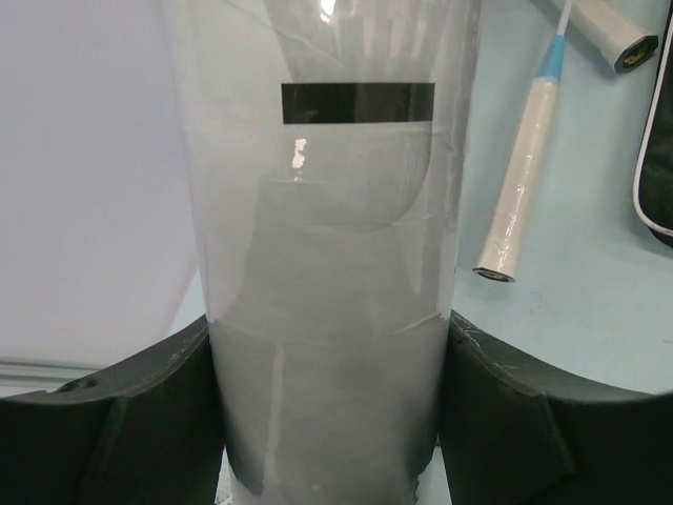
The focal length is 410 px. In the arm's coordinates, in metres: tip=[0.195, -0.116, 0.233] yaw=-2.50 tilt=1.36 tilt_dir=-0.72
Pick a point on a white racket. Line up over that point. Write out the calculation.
White racket: pixel (501, 251)
Spot straight below the gripper: (550, 362)
Error right in the image ≈ -0.004 m
Error up in the image ≈ 0.074 m
Image right, in the arm's axes = (cos(yaw), sin(yaw)) = (cos(-2.50), sin(-2.50)) = (-0.801, -0.598)
Image up, in the arm's axes = (-sin(yaw), cos(yaw)) = (0.598, -0.801)
Move = error right * image right + error up * image up = -0.004 * (-0.801, -0.598) + 0.074 * (0.598, -0.801) = (0.047, -0.057) m
Target = tip + move = (0.195, -0.116) + (0.047, -0.057) = (0.242, -0.173) m
Length of the move = sqrt(0.047^2 + (-0.057)^2) = 0.074 m
Lined up already (within 0.02 m)? 0.074 >= 0.02, so no
